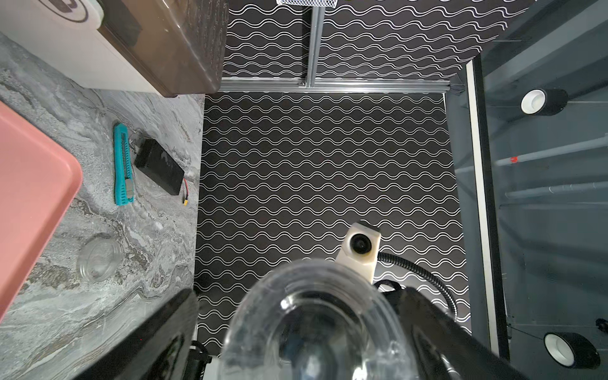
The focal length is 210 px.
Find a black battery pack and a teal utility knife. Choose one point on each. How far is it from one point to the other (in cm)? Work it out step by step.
Black battery pack: pixel (155, 162), depth ≈ 46.6 cm
Teal utility knife: pixel (123, 187), depth ≈ 40.0 cm
Offset across the image ≈ 5.1 cm
Depth offset = 46.6 - 40.0 = 6.6 cm
Distance = sqrt(offset across the image^2 + depth offset^2) = sqrt(5.1^2 + 6.6^2) = 8.3 cm
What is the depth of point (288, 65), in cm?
75.4
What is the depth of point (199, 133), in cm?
73.5
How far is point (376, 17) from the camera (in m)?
0.572
